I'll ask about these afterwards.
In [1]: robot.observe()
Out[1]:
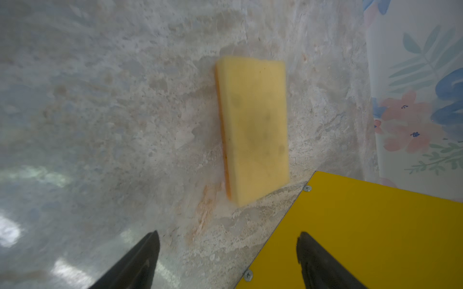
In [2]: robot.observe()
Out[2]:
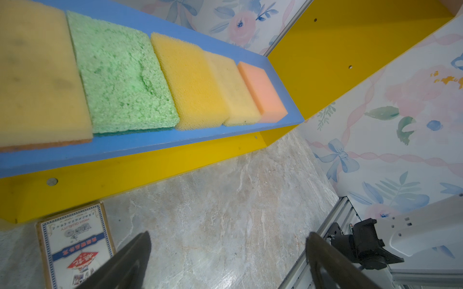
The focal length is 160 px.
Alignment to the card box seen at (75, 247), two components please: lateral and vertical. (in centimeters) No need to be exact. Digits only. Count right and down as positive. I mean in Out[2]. (-17, 9)
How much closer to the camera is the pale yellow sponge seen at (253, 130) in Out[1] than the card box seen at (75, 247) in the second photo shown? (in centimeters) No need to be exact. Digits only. 4
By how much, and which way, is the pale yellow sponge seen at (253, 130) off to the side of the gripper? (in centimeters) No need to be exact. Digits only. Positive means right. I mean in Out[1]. 2
